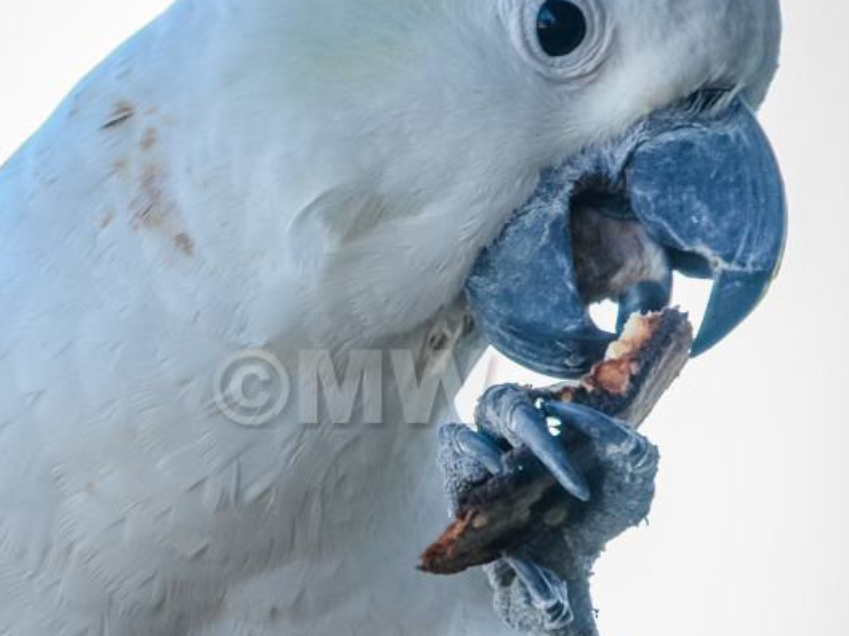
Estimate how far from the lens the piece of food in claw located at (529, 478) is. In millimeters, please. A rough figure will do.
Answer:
Approx. 441 millimeters
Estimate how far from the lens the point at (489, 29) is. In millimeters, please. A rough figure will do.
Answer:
Approx. 456 millimeters
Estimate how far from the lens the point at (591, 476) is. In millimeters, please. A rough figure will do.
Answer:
Approx. 446 millimeters
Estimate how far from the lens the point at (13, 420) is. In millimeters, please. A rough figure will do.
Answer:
Approx. 475 millimeters
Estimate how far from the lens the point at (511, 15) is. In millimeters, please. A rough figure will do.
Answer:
Approx. 455 millimeters
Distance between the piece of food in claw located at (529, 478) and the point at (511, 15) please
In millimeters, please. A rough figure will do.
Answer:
Approx. 93 millimeters
